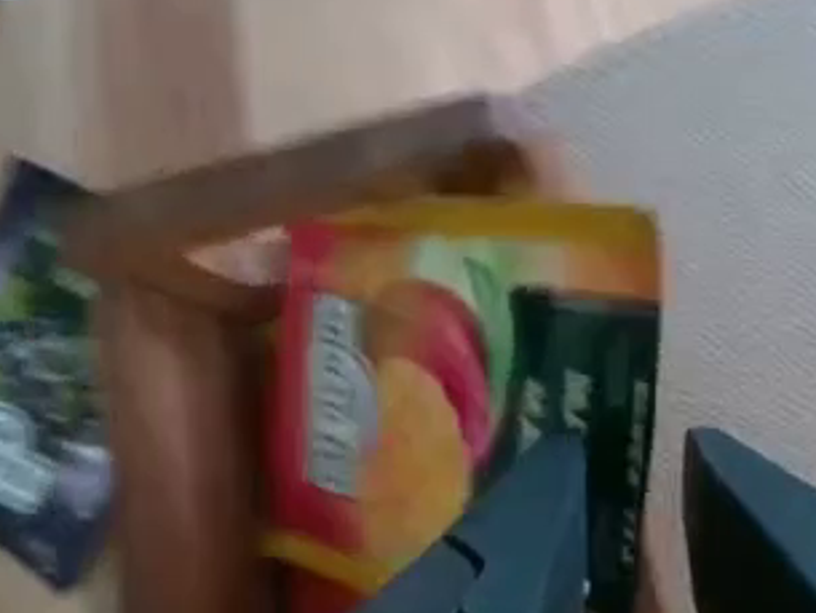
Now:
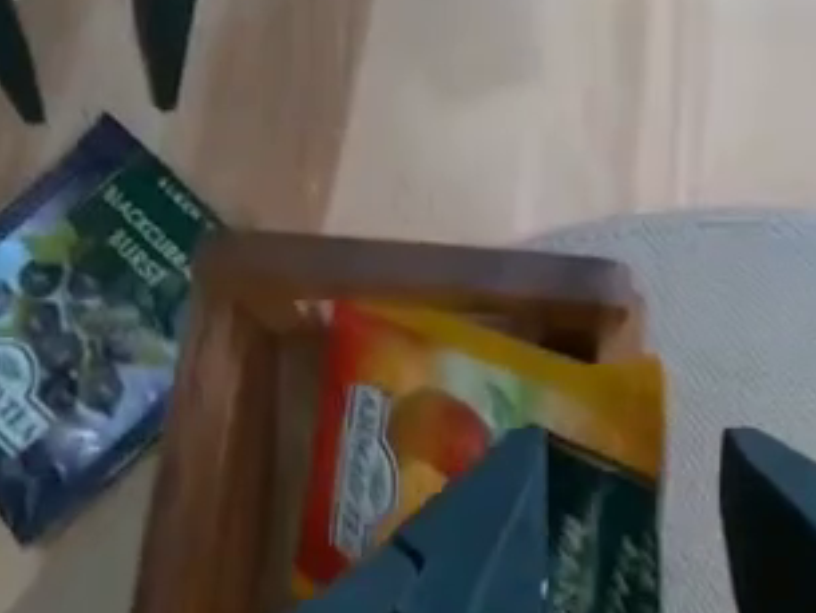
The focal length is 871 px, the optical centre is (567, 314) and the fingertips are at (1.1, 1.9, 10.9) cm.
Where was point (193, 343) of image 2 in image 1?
[109, 339]
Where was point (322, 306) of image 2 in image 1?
[237, 250]
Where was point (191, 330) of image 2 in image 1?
[103, 325]
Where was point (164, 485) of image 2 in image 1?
[125, 489]
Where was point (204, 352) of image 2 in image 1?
[120, 343]
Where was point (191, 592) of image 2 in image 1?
[178, 586]
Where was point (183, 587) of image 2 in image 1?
[165, 583]
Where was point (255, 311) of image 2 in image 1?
[163, 285]
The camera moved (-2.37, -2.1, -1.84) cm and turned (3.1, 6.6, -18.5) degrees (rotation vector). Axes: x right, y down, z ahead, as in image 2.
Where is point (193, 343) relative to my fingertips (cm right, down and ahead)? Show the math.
Same point in image 1: (109, 339)
Lens distortion: small
With the camera's turn undone = (109, 339) rotated by (-3.1, -6.6, 18.5) degrees = (-16, 215)
Parallax in x = -16 - 193 = -209 px
Pixels from centre = -16 - 567 = -583 px
Depth = (focal length × move right - pixels from centre × move ahead) / parallax = (871 × (-2.37) - (-583) × (-1.84)) / (-209) = (-2064.27 - 1072.72) / (-209) = -3136.99 / (-209) = 15.0 cm
Right of the camera = (x - centre x) × depth / focal length = (193 - 567) × 15.0 / 871 = -6.4 cm
Down from the camera = (y - centre y) × depth / focal length = (343 - 314) × 15.0 / 871 = 0.5 cm
Offset = (right, down, depth) - fingertips = (-6.4, 0.5, 15.0) - (1.1, 1.9, 10.9) = (-7.5, -1.4, 4.1) cm
Between the fingers? no
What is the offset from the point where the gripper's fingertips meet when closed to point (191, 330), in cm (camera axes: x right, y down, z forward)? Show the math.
Same point in image 1: (103, 325)
Lens distortion: small
With the camera's turn undone = (103, 325) rotated by (-3.1, -6.6, 18.5) degrees = (-17, 199)
Parallax in x = -17 - 191 = -208 px
Pixels from centre = -17 - 567 = -584 px
Depth = (focal length × move right - pixels from centre × move ahead) / parallax = (871 × (-2.37) - (-584) × (-1.84)) / (-208) = (-2064.27 - 1074.56) / (-208) = -3138.83 / (-208) = 15.1 cm
Right of the camera = (x - centre x) × depth / focal length = (191 - 567) × 15.1 / 871 = -6.5 cm
Down from the camera = (y - centre y) × depth / focal length = (330 - 314) × 15.1 / 871 = 0.3 cm
Offset = (right, down, depth) - fingertips = (-6.5, 0.3, 15.1) - (1.1, 1.9, 10.9) = (-7.6, -1.6, 4.2) cm
Between the fingers? no
